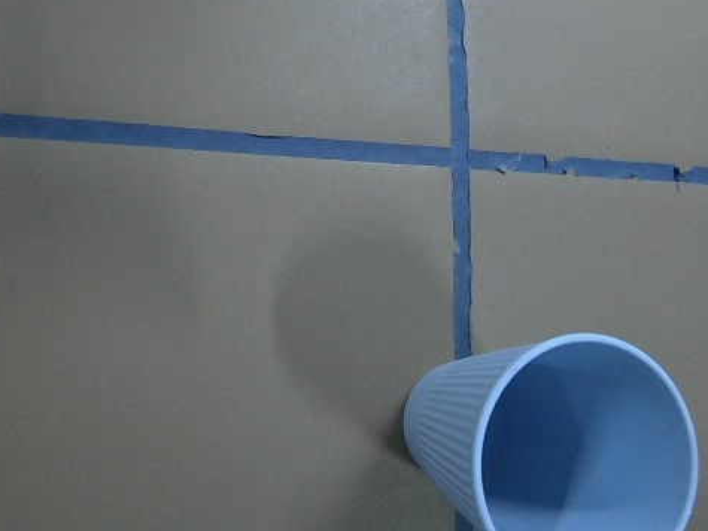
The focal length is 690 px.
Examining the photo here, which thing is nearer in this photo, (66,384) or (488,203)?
(66,384)

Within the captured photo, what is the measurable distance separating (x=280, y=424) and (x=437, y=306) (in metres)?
0.091

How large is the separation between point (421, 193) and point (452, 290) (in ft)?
0.161

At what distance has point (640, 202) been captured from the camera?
364 millimetres

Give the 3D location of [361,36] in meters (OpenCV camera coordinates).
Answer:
(0.004, -0.111, 0.333)

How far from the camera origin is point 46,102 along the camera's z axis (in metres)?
0.295

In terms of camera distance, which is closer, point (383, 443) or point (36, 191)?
point (36, 191)

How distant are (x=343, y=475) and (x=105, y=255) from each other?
141mm

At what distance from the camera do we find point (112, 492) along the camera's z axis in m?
0.288

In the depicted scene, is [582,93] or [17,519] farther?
[582,93]

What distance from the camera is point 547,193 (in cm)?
35.1

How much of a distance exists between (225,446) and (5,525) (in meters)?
0.089

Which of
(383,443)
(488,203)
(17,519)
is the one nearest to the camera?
(17,519)

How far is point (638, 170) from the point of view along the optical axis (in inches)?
14.40

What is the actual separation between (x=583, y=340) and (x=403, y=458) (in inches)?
4.81

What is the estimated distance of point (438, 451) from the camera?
0.258 meters

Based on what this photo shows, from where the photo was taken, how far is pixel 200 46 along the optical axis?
31.3 cm

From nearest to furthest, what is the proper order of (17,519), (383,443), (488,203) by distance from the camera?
(17,519), (383,443), (488,203)

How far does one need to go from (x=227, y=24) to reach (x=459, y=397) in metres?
0.197

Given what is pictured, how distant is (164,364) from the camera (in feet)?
0.977

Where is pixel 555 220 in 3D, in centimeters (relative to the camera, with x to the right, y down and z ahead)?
(10.2, -2.3, 35.0)

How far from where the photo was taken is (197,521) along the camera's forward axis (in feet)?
0.969

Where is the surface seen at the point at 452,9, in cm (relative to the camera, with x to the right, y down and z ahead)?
(5.0, -12.9, 34.7)
